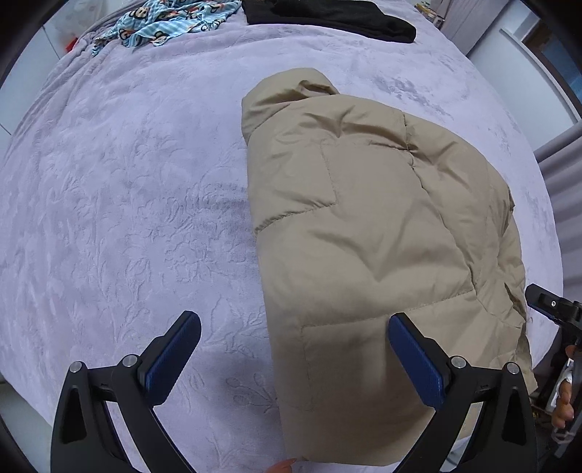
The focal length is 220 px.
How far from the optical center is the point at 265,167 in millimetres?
157

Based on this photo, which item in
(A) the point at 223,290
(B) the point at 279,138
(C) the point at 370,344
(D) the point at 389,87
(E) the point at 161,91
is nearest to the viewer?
(C) the point at 370,344

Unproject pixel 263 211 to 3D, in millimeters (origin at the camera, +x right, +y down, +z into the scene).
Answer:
(-20, -25, 150)

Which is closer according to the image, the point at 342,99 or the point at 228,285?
the point at 342,99

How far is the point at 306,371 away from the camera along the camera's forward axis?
0.119 meters

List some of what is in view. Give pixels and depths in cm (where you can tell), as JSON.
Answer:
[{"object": "black garment", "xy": [327, 14]}, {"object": "lilac bed cover", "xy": [127, 218], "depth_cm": 22.3}, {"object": "tan puffer jacket", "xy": [367, 233], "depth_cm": 13.1}, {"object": "blue monkey-print cloth", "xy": [163, 18]}]

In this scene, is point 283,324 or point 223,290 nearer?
point 283,324

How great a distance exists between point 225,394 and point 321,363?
0.138 metres

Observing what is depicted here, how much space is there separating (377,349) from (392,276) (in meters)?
0.045

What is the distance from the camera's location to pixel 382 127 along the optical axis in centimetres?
15.9

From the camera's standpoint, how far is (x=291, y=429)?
0.403 feet

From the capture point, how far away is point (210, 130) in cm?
25.1

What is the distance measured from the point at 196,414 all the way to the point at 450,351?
0.243 m

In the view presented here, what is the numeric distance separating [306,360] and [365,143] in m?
0.162

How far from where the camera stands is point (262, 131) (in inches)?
6.66

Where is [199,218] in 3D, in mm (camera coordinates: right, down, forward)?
(-104, -34, 233)

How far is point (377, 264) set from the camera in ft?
0.418

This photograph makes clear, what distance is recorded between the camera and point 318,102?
160 millimetres
